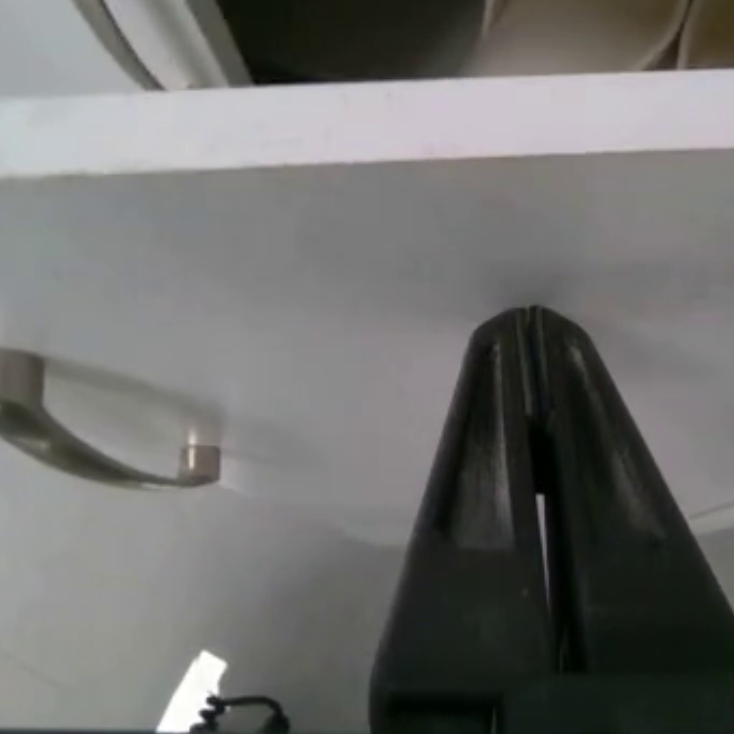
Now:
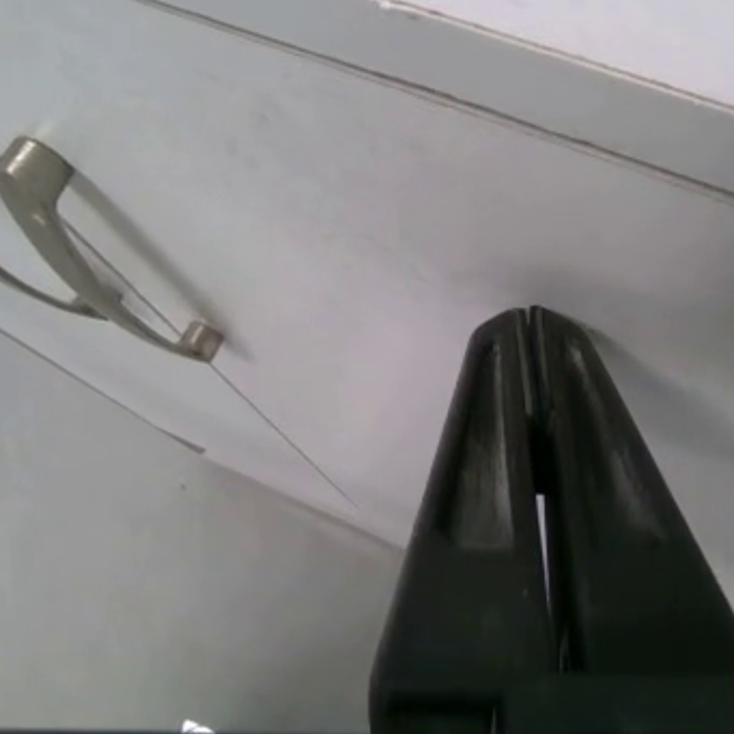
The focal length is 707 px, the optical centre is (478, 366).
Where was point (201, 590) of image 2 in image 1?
[232, 491]
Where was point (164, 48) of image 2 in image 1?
out of view
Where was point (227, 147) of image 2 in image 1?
out of view
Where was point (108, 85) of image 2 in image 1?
out of view
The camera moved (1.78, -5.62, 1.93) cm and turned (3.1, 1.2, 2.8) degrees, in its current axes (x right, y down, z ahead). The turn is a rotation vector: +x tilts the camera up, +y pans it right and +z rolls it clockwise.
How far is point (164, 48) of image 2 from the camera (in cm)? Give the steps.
Same point in image 1: out of view, so can't triangulate
Estimated depth ≈ 11.4 cm
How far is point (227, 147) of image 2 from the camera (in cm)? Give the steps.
Same point in image 1: out of view, so can't triangulate
Estimated depth ≈ 13.4 cm
